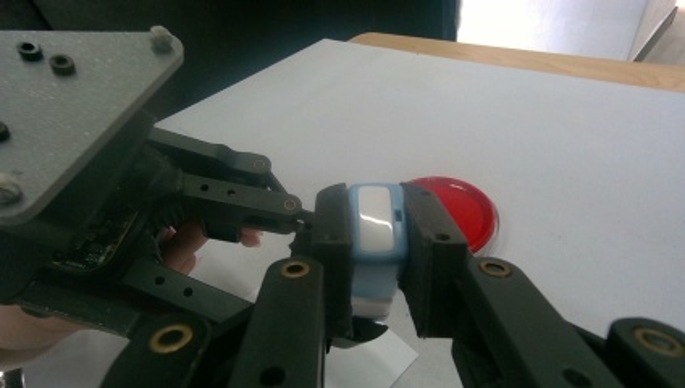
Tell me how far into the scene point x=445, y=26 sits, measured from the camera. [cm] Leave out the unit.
139.5
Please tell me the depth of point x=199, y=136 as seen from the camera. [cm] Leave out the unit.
41.8
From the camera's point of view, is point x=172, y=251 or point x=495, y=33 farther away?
point x=495, y=33
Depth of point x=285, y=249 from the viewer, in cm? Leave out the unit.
25.6
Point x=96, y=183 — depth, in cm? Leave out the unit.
9.0
